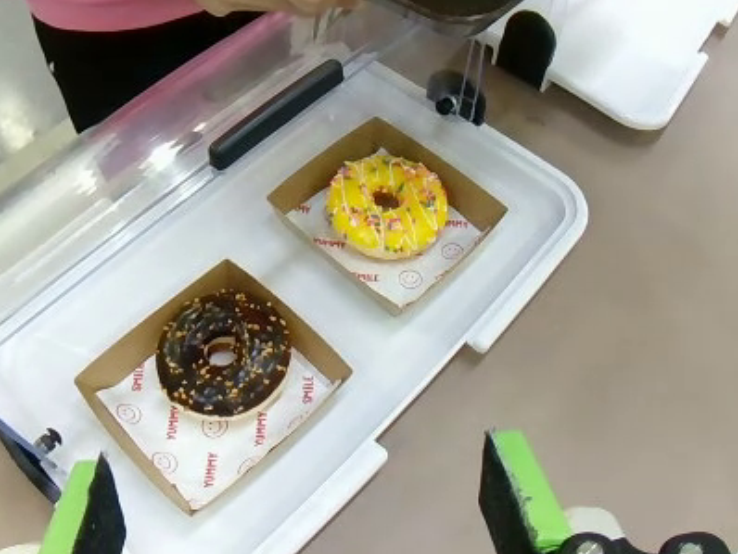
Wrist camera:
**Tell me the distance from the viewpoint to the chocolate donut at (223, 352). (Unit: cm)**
45.1 cm or so.

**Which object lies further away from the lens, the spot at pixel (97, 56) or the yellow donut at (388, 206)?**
The spot at pixel (97, 56), it's more distant.

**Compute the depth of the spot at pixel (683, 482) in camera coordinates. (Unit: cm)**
Its depth is about 44.8 cm.

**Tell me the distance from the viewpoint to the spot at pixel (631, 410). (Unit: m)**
Around 0.476 m.

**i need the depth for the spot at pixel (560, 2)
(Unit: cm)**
71.7 cm from the camera.

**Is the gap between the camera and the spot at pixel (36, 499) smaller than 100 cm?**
yes

